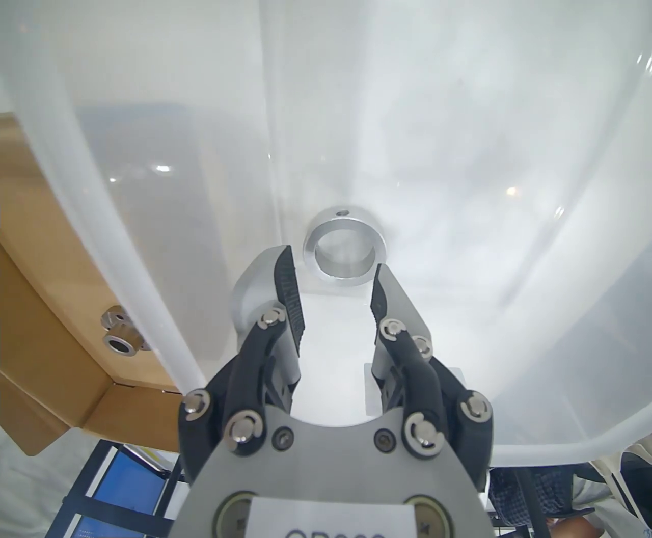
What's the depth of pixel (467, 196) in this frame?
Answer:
~5.4 inches.
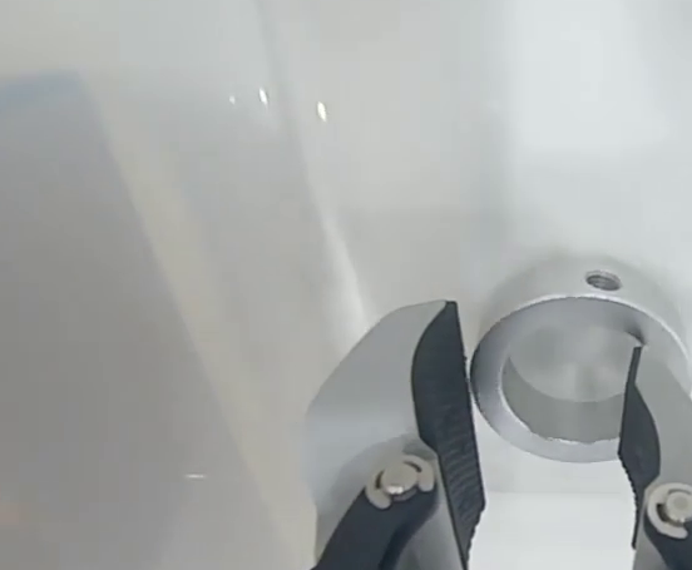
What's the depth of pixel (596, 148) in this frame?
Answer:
~4.5 inches.
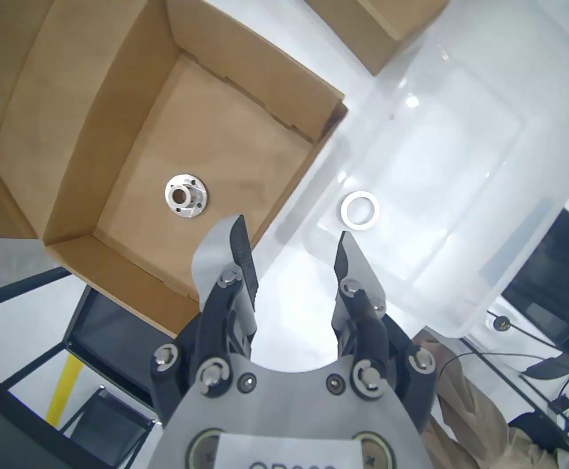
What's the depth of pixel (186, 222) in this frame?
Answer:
~11.6 inches.
